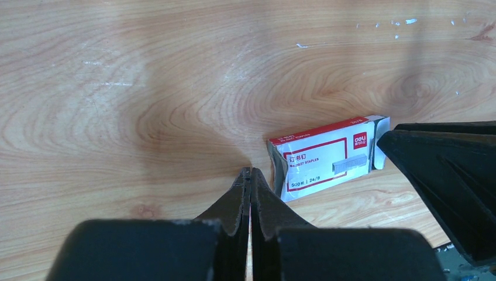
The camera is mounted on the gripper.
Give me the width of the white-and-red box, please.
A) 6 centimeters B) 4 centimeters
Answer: B
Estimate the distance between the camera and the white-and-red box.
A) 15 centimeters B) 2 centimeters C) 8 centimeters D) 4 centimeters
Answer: A
